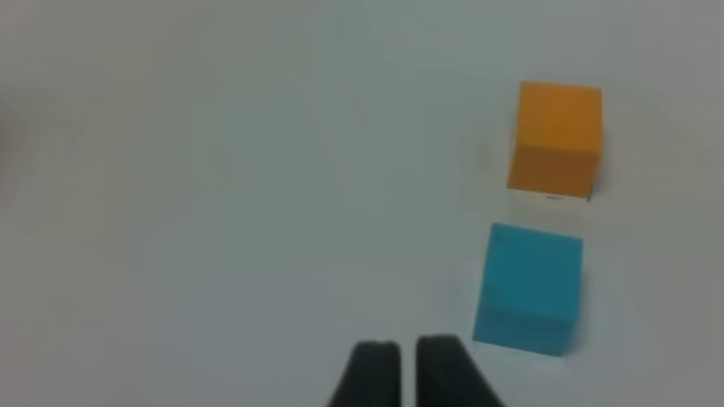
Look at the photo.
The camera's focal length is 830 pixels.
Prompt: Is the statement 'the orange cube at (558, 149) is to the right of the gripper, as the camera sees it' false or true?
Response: true

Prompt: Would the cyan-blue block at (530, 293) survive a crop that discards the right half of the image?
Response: no

